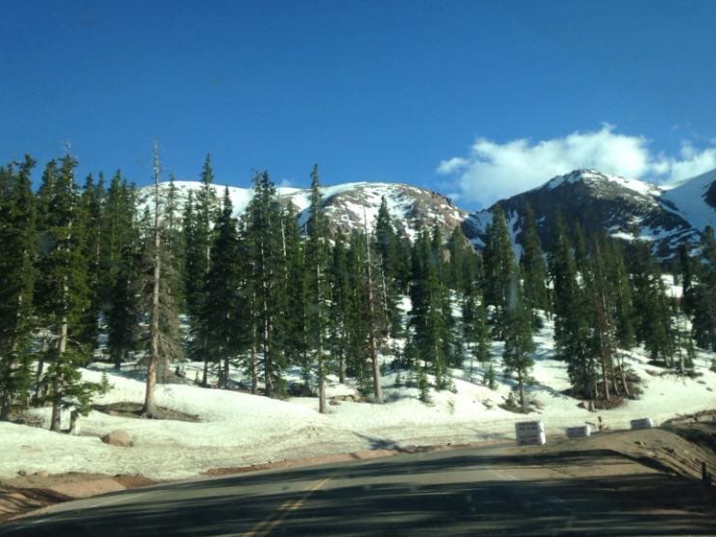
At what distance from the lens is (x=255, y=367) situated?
4921 centimetres

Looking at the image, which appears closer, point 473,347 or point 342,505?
point 342,505

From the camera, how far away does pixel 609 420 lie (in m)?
50.2

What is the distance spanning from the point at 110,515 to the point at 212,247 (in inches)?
1745

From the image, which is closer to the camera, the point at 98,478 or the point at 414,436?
the point at 98,478

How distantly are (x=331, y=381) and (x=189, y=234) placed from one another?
3667 cm

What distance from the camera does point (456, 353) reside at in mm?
66680

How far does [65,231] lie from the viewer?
3137 cm

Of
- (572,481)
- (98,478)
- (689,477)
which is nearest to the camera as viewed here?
(572,481)

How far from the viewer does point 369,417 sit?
137 feet

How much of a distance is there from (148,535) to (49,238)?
2850cm

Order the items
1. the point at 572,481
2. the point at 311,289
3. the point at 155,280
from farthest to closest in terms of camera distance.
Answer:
1. the point at 311,289
2. the point at 155,280
3. the point at 572,481

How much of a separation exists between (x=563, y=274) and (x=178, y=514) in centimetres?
6350

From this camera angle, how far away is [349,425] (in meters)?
39.7

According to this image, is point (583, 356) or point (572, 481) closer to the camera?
point (572, 481)

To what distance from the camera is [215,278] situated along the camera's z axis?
50905 millimetres

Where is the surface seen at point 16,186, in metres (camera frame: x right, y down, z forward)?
(-33.19, -7.92, 62.32)

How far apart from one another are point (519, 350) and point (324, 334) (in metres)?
18.4

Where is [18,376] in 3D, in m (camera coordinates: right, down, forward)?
(-15.67, 5.04, 29.16)

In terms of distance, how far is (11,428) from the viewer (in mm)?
27228

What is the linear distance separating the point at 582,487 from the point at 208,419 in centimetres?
2766

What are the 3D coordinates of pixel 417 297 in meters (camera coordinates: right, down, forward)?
(6.90, 3.39, 69.76)

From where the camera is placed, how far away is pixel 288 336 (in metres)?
50.2
